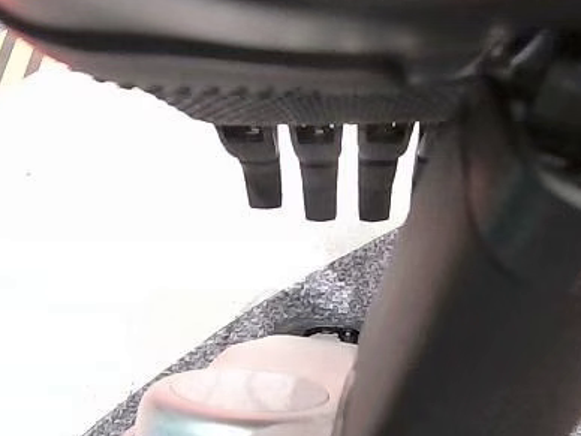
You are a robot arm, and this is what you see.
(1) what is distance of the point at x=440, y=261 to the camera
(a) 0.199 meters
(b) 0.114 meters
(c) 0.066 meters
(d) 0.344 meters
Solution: c
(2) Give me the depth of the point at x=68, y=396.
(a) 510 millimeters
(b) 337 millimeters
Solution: a
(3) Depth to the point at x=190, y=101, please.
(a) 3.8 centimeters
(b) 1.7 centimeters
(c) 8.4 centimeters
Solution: c
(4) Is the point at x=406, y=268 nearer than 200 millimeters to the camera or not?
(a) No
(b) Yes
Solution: b
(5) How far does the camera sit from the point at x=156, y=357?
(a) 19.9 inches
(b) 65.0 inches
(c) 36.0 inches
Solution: a
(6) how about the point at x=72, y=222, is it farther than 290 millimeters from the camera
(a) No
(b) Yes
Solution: b
